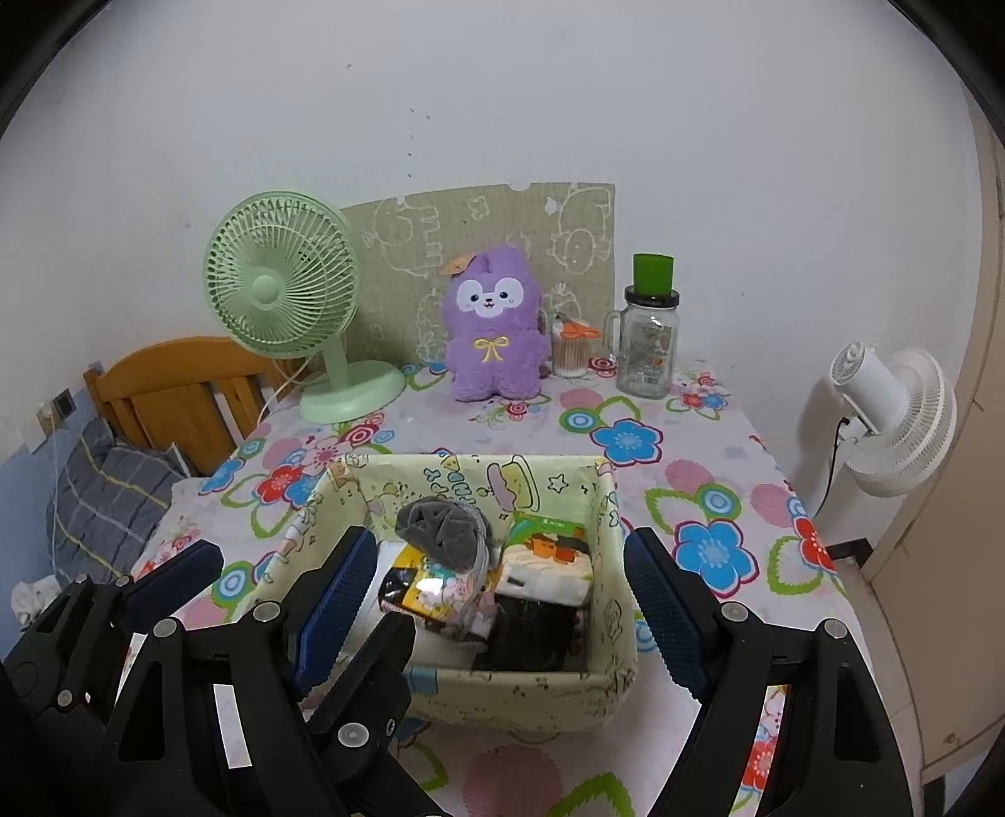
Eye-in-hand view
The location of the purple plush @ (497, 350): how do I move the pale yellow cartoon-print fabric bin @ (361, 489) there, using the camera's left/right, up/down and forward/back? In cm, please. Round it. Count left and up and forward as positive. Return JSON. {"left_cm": -10, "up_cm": 15, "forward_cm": 21}
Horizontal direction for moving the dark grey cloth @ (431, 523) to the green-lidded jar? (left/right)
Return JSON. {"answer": "right"}
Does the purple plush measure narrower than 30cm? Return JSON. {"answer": true}
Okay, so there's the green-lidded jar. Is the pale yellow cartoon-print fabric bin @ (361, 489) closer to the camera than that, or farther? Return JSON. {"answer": "closer"}
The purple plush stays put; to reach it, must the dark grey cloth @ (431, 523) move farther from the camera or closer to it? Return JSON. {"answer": "farther"}
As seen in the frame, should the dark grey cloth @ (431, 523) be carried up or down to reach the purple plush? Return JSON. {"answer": "up"}
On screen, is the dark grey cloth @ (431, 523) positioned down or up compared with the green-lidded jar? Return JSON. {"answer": "down"}
